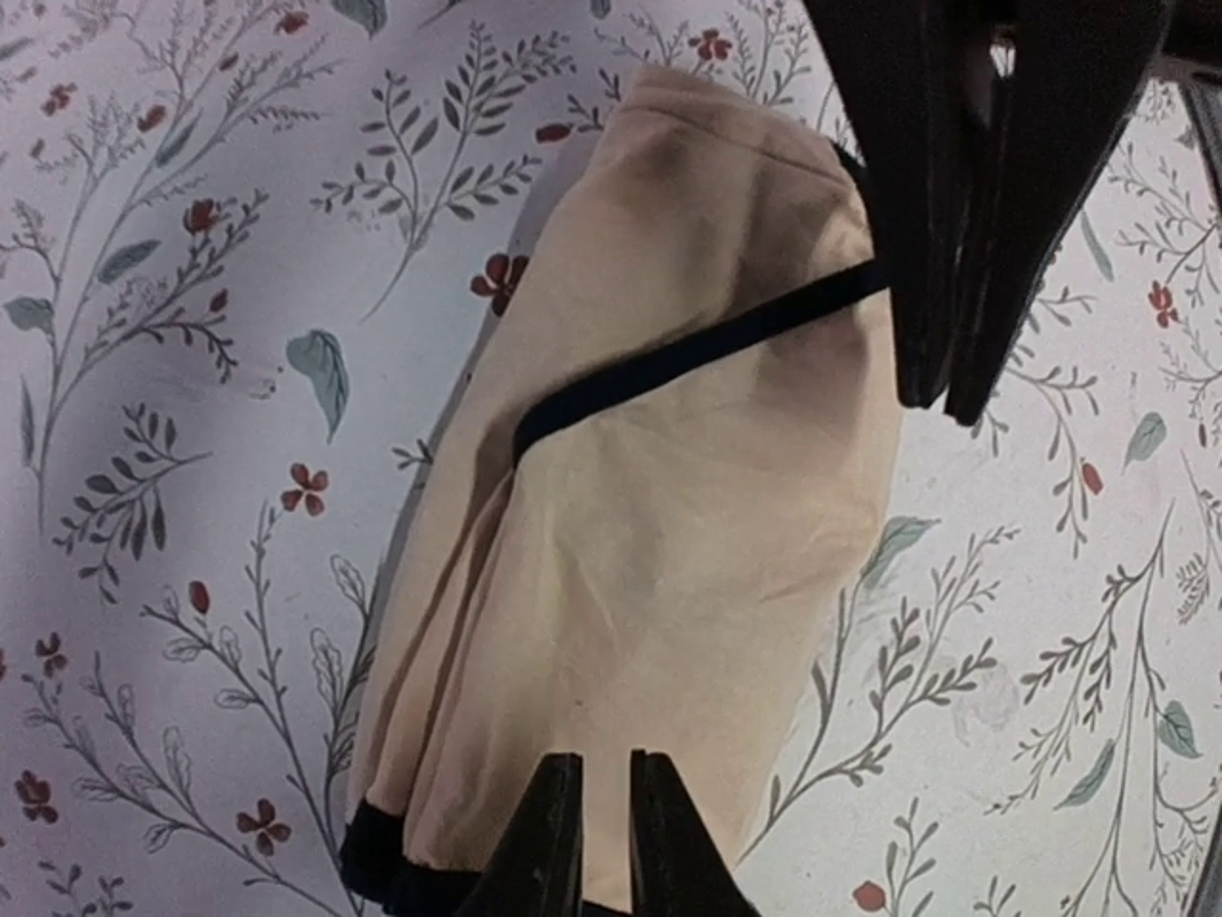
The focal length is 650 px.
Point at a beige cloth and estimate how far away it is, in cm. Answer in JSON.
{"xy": [604, 600], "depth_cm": 12.6}
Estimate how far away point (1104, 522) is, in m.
0.153
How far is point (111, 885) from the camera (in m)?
0.113
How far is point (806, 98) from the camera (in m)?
0.172
